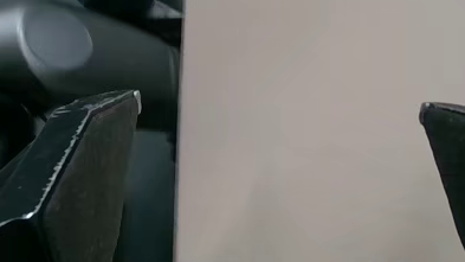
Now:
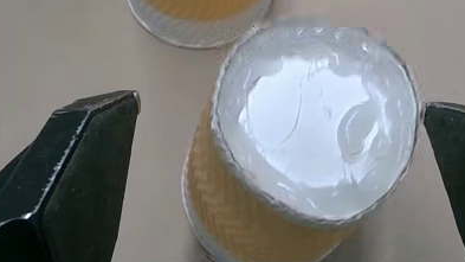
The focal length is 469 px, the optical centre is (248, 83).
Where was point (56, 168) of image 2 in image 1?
on the gripper
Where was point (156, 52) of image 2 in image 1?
out of view
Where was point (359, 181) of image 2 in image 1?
out of view
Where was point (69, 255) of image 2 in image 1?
on the gripper
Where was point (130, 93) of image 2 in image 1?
on the gripper
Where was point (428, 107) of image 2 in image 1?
on the gripper
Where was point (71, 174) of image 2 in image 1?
on the gripper
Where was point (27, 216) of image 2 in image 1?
on the gripper
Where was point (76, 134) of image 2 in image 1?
on the gripper
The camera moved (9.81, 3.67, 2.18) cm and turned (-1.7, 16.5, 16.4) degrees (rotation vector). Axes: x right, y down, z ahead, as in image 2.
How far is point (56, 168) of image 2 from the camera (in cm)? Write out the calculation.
Match in image 1: it moves with the camera, so can't triangulate
Depth by eye ~ 6.5 cm
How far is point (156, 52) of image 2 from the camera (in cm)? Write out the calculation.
Match in image 1: out of view, so can't triangulate
Depth by eye ~ 20.1 cm
